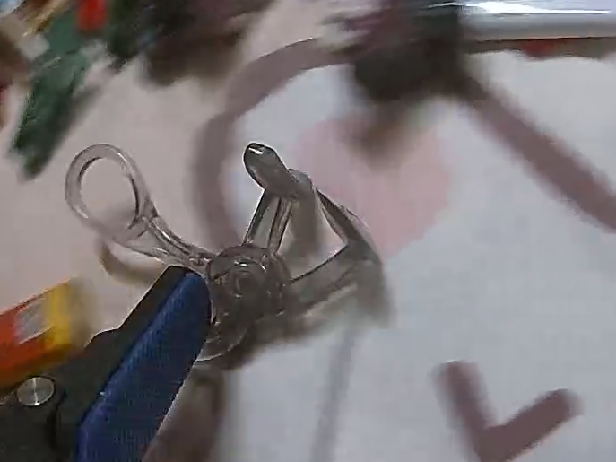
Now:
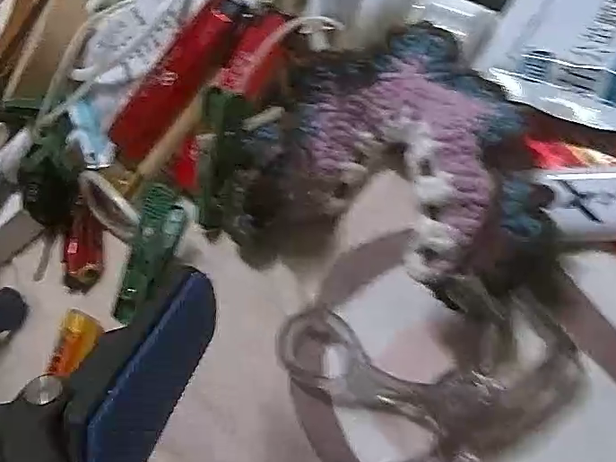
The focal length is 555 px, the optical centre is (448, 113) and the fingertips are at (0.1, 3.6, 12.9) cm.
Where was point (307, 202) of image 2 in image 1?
[215, 14]
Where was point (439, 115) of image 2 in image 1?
out of view
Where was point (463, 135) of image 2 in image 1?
out of view
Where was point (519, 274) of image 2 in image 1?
[430, 63]
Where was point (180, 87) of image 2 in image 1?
out of view
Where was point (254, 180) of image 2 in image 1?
out of view
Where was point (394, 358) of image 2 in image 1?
[298, 159]
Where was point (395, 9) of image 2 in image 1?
out of view
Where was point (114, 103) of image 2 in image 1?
out of view
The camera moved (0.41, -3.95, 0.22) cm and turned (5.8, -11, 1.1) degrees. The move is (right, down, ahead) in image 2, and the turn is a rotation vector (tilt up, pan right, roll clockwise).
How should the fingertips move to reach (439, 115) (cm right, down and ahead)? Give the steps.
In image 1: out of view, so can't triangulate
Estimated depth ≈ 14.9 cm
Right of the camera = (x - centre x) * depth / focal length = (439 - 448) * 14.9 / 555 = -0.2 cm
Down from the camera = (y - centre y) * depth / focal length = (115 - 113) * 14.9 / 555 = 0.1 cm
Offset = (right, down, depth) - fingertips = (-0.2, 0.1, 14.9) - (0.1, 3.6, 12.9) = (-0.3, -3.5, 2.0) cm
Between the fingers? no
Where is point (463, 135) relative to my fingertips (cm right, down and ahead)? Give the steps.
In image 1: out of view, so can't triangulate
Estimated depth ≈ 13.9 cm
Right of the camera = (x - centre x) * depth / focal length = (463 - 448) * 13.9 / 555 = 0.4 cm
Down from the camera = (y - centre y) * depth / focal length = (135 - 113) * 13.9 / 555 = 0.6 cm
Offset = (right, down, depth) - fingertips = (0.4, 0.6, 13.9) - (0.1, 3.6, 12.9) = (0.3, -3.0, 1.0) cm
Between the fingers? no
